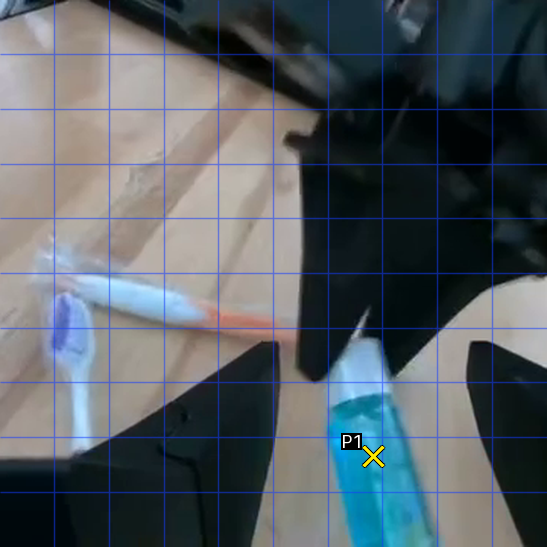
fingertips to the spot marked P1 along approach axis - 0.8 in
